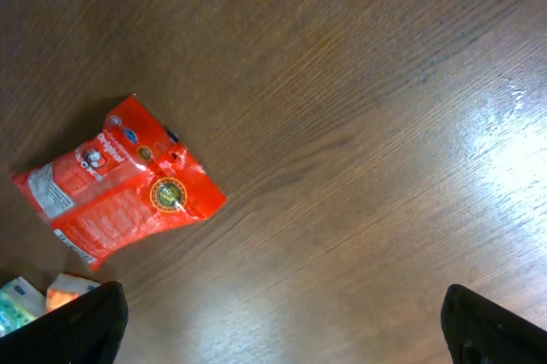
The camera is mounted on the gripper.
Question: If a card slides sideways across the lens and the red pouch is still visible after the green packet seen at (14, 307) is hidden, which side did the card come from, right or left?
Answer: left

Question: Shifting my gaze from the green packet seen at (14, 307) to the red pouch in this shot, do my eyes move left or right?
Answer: right

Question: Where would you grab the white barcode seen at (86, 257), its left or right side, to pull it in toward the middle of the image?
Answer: right

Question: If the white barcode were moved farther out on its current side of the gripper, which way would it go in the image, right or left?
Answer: left

